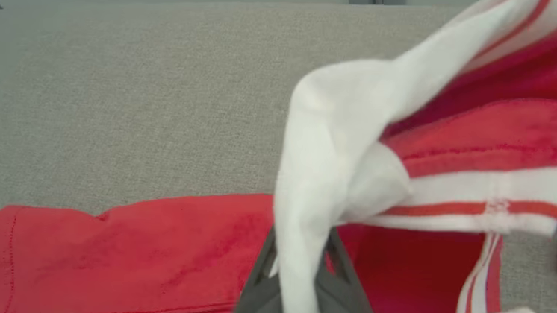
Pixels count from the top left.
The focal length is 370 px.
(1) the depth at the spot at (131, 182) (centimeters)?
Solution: Around 29.7 cm
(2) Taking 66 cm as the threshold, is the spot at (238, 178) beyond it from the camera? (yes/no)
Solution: No
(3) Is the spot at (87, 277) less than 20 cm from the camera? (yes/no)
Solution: No
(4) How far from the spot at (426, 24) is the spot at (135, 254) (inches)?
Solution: Around 12.6 in
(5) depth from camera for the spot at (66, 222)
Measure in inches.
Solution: Around 10.4 in
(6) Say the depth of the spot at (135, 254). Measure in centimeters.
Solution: Around 24.7 cm
